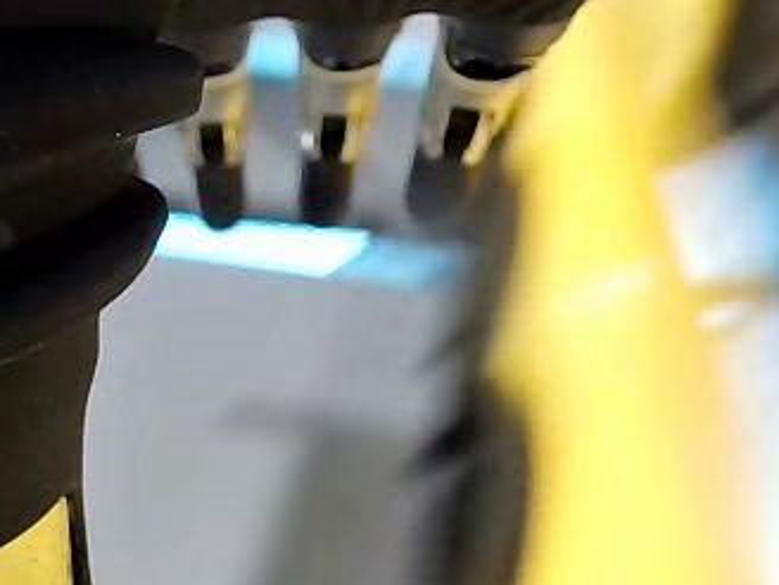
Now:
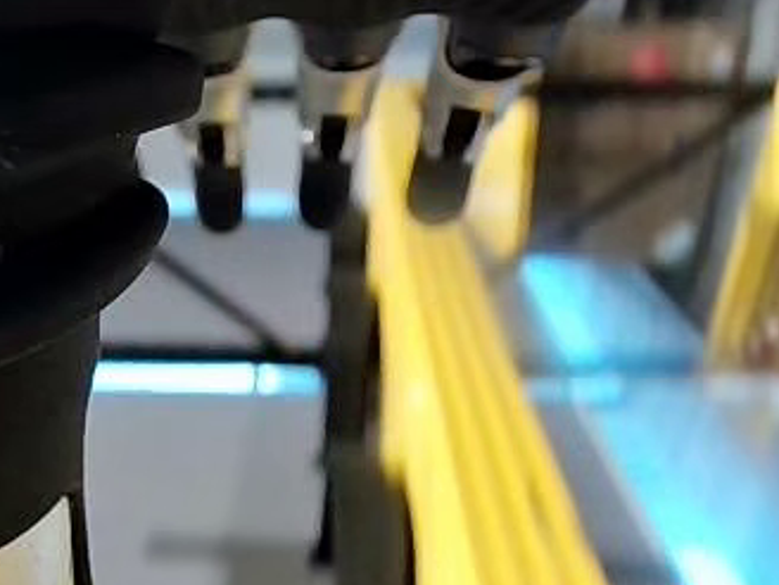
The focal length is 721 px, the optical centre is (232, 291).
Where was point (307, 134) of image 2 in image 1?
on the gripper
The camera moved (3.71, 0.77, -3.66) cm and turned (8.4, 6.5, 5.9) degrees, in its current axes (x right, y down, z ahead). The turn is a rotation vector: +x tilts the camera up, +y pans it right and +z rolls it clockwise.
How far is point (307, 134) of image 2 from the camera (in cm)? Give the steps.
Match in image 1: it moves with the camera, so can't triangulate
Estimated depth ≈ 16.9 cm
